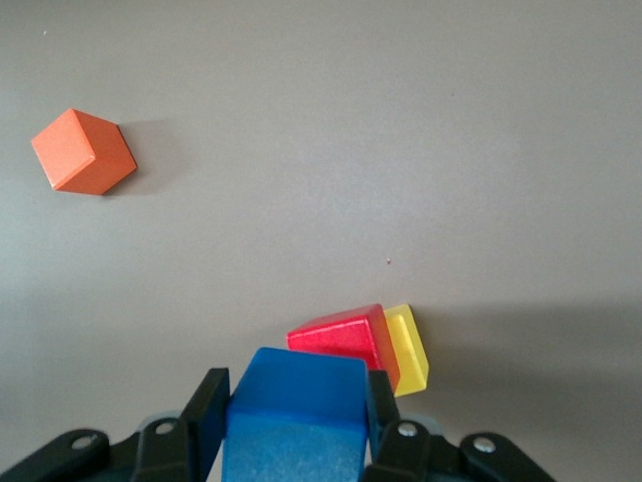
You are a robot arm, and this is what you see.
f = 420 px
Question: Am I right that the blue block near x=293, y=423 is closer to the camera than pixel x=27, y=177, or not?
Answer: Yes.

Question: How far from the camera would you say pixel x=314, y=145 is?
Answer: Approx. 13.2 inches.

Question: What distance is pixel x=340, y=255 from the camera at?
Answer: Approx. 12.9 inches.

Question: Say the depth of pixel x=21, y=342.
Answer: Approx. 16.6 inches.

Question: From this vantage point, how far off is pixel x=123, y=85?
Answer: Approx. 15.2 inches.

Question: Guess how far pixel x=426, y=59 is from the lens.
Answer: Approx. 12.2 inches.

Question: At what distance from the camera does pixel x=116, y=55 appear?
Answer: Approx. 15.3 inches.

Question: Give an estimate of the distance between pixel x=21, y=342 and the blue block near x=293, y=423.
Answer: Approx. 16.0 inches.

